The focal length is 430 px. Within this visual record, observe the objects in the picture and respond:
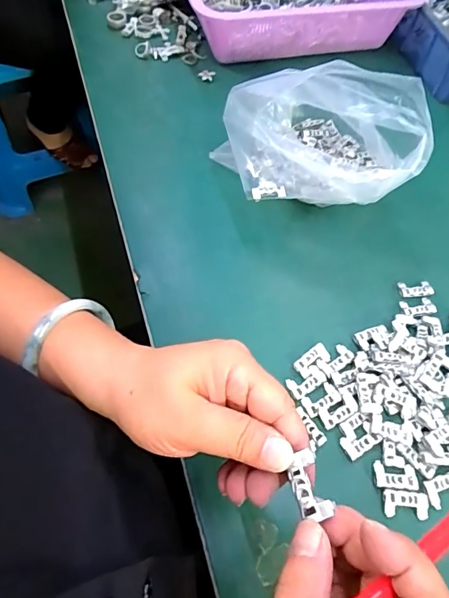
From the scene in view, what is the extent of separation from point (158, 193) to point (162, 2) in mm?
321

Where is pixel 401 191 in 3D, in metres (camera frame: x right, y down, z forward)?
(0.190, -0.117, 0.443)

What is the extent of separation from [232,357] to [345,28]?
496 mm

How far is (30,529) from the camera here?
0.184 meters

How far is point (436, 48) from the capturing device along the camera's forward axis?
502 millimetres

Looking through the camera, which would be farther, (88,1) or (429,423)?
(88,1)

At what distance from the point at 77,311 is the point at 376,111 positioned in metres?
0.302

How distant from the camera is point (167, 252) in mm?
394

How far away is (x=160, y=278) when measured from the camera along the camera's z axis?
381 millimetres

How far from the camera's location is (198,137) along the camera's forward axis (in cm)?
46.5

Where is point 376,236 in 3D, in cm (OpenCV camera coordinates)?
(15.1, -6.4, 41.6)

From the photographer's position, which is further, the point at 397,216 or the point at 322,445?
the point at 397,216

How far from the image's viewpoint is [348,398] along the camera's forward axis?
0.338m

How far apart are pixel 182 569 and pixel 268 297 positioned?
0.662ft

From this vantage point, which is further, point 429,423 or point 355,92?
point 355,92

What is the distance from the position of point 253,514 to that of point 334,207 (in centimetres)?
28.0

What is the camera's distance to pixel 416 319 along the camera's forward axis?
371mm

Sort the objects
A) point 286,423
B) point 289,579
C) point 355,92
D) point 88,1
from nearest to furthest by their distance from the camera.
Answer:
point 289,579 → point 286,423 → point 355,92 → point 88,1

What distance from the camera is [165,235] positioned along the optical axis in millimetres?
404

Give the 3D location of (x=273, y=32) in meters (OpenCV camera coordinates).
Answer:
(0.060, -0.329, 0.492)

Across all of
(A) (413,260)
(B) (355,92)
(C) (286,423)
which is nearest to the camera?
(C) (286,423)

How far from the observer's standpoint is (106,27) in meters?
0.534

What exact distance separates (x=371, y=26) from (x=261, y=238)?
0.350 meters
